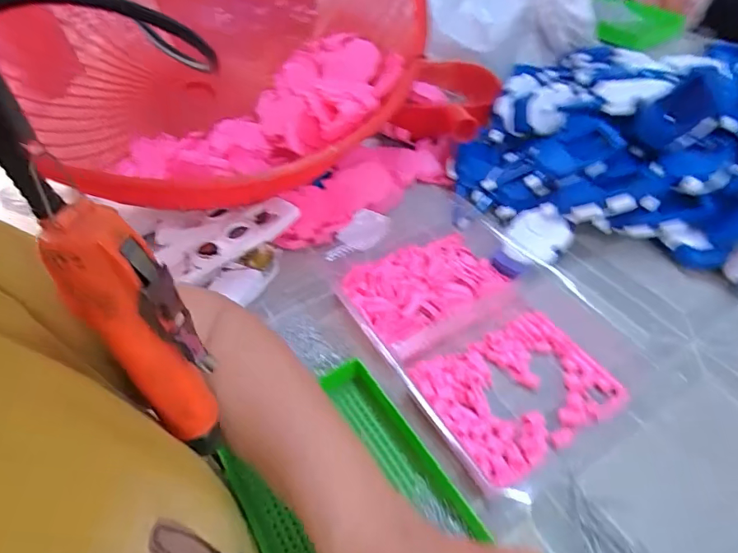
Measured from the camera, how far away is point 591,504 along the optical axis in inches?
14.73

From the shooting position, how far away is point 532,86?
0.656 metres

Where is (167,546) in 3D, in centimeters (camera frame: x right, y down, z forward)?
(-9.3, 12.4, 21.0)

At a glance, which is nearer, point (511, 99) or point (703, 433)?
point (703, 433)

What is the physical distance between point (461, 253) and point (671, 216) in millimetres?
245

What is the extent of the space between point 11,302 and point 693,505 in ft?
1.620

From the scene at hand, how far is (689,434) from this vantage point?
1.358 ft

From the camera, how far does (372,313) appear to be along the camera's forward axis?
0.498m

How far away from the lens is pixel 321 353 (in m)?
0.490

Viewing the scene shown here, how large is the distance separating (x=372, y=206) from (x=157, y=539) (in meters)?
0.499

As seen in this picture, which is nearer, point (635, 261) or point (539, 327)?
point (539, 327)

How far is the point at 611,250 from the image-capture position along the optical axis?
0.569 m

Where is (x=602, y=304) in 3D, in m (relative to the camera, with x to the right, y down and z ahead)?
(0.261, 0.032, 0.510)

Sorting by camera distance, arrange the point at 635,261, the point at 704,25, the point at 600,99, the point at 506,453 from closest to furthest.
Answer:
the point at 506,453
the point at 635,261
the point at 600,99
the point at 704,25

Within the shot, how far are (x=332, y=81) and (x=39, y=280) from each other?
0.534 metres

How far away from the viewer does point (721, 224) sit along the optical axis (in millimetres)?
519

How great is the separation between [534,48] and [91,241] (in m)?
0.876

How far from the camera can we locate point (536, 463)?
1.276 feet

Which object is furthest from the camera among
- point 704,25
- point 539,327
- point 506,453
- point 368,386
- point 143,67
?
point 704,25

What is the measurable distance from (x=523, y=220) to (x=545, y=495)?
323mm

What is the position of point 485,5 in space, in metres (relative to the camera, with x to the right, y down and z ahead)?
(0.198, -0.462, 0.776)

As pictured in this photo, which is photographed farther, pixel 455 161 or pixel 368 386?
pixel 455 161

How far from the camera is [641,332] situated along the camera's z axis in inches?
19.20
